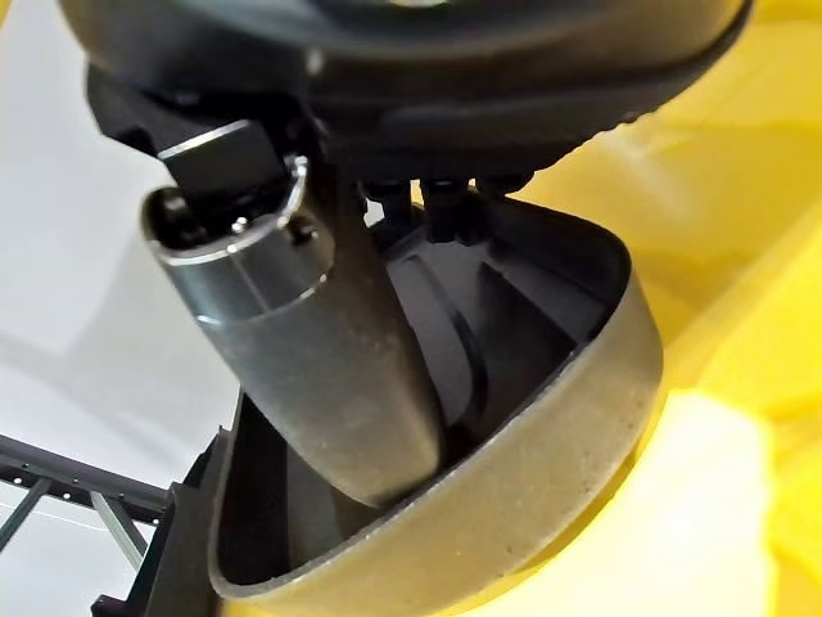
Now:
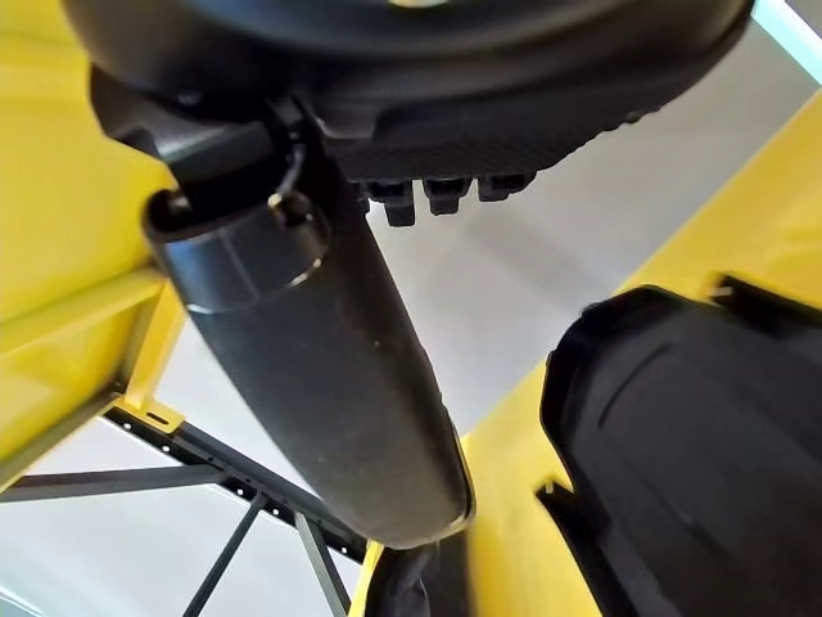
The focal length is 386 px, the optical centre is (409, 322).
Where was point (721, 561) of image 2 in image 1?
hidden
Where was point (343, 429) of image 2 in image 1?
on the gripper
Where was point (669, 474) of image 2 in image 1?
hidden
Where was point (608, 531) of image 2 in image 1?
hidden
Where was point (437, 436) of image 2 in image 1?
on the gripper
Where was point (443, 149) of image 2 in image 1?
on the gripper
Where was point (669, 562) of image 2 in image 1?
hidden
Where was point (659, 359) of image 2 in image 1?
hidden
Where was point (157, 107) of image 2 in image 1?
on the gripper
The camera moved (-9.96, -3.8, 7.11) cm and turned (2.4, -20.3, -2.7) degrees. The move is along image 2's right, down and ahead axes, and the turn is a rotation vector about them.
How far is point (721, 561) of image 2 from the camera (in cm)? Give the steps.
In image 1: hidden, so can't triangulate
Depth ≈ 12.6 cm
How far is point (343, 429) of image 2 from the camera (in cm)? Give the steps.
In image 1: it moves with the camera, so can't triangulate
Depth ≈ 7.1 cm
